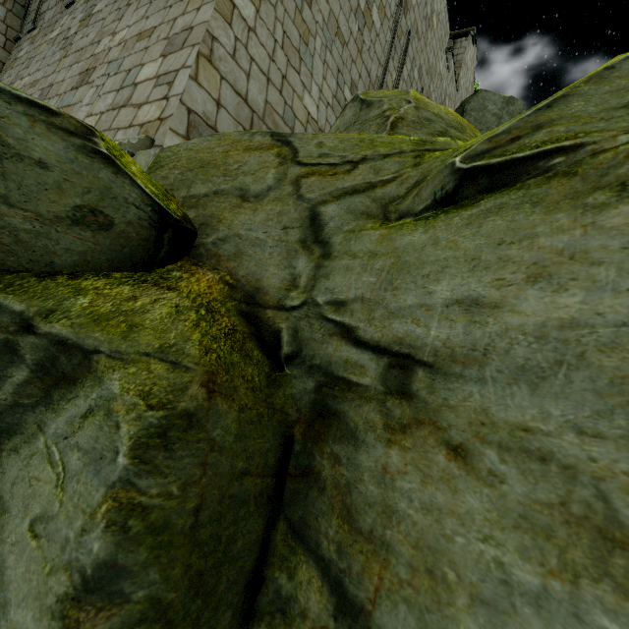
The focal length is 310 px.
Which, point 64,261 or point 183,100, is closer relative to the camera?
point 64,261

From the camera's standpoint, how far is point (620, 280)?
69 cm

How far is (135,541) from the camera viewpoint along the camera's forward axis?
786 mm

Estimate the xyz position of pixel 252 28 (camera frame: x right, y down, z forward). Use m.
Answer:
(-0.85, -3.91, 4.29)

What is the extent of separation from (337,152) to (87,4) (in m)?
8.95

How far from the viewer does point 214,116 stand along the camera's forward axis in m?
3.76

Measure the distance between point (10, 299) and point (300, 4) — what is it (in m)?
6.81

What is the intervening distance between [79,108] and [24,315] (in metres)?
5.37

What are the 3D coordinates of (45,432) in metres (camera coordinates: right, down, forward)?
(-0.84, 0.37, 0.98)

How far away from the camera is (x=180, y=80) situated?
3.49 meters

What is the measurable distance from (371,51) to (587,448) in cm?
1002

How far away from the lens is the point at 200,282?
4.67 ft

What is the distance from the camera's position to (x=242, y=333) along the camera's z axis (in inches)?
50.9

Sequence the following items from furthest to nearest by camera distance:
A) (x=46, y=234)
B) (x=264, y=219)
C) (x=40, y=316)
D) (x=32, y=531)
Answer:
(x=264, y=219) → (x=46, y=234) → (x=40, y=316) → (x=32, y=531)

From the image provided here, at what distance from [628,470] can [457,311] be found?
48cm

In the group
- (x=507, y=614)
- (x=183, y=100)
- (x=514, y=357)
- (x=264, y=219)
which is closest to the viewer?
(x=507, y=614)

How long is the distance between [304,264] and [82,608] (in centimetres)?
128

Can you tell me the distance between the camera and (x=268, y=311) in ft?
4.76

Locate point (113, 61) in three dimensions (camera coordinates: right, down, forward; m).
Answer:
(-3.00, -3.78, 4.70)

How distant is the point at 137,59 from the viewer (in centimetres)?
430

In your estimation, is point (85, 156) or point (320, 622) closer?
point (320, 622)

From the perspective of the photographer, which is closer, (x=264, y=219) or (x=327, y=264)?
(x=327, y=264)

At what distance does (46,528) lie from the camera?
820 mm
